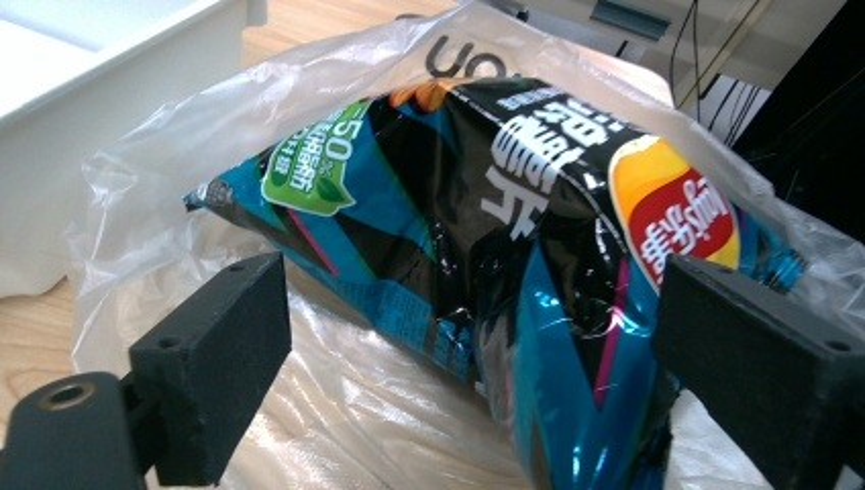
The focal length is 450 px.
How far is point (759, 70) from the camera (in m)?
1.074
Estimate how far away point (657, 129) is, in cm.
23.0
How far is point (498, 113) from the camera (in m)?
0.134
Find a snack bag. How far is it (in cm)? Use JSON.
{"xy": [484, 209], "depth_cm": 14.4}
